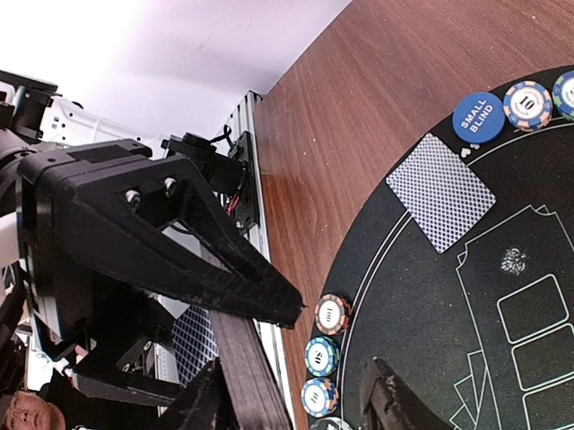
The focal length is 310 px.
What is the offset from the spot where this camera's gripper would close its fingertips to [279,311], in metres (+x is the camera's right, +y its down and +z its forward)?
(-0.005, -0.025, -0.003)

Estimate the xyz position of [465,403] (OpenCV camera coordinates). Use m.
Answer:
(0.126, 0.138, 0.165)

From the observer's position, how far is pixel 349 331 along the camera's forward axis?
0.879 feet

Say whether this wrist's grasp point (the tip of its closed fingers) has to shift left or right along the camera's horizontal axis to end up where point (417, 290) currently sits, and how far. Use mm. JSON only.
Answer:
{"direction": "right", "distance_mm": 100}

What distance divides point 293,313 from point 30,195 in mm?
95

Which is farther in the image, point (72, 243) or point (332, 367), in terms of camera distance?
point (332, 367)

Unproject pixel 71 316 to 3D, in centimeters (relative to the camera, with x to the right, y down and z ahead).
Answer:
(-8.4, 4.0, 9.1)

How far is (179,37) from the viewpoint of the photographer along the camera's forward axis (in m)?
0.475

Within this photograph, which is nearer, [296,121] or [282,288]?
[282,288]

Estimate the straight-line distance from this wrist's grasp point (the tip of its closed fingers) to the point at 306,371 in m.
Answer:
0.237

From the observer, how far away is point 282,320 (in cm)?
8.9

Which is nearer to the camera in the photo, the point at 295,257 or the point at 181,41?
the point at 295,257

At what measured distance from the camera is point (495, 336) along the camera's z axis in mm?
166

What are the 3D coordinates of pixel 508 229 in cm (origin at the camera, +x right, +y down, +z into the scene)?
(15.4, 1.2, 17.8)

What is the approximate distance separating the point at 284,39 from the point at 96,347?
0.570 m

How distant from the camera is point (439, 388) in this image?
7.27 inches

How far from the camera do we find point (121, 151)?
4.23 inches

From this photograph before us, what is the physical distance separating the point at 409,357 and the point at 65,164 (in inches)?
9.93

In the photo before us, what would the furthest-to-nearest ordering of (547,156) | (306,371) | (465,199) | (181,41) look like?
1. (181,41)
2. (306,371)
3. (465,199)
4. (547,156)

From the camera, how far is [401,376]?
213mm

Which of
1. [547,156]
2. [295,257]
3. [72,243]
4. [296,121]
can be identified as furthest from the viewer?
[296,121]

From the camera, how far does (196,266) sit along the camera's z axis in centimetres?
8.3

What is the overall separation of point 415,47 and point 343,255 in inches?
9.56

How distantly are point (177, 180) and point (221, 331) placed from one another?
5.9cm

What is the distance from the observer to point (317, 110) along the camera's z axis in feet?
1.304

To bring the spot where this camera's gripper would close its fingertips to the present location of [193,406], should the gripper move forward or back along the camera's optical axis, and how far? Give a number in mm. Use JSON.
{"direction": "back", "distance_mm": 29}

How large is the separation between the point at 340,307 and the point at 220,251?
0.638ft
